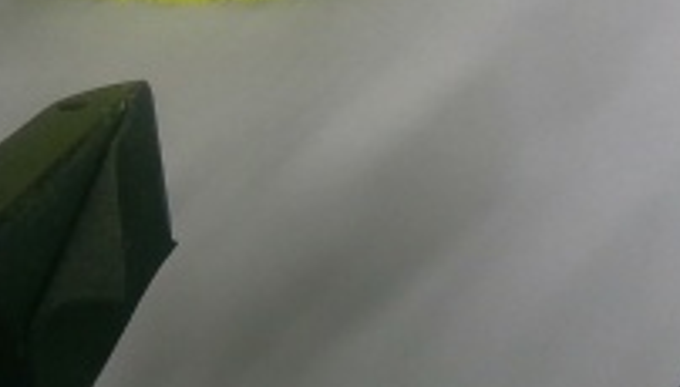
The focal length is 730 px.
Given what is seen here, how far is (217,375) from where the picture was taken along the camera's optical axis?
0.438ft

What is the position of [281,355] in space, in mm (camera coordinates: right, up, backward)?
(-10, -29, -135)

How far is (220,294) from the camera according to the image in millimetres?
131

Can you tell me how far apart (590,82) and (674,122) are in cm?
2.0

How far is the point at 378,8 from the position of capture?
0.127 meters

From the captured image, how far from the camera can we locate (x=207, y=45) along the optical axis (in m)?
0.124

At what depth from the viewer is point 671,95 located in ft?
0.453

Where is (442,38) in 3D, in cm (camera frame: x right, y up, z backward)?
(1.9, 2.8, -12.9)

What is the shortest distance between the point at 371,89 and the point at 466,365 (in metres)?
0.056

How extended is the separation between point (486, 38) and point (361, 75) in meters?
0.024

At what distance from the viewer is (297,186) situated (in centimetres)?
13.0

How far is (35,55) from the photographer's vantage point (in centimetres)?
12.0

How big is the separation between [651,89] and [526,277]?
44 mm

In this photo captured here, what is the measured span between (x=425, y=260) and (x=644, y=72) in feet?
0.185

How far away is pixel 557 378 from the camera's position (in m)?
0.144

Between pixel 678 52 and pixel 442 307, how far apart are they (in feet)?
0.223

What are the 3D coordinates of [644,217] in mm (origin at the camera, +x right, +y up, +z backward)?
(61, -5, -141)

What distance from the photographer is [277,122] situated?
5.02 inches
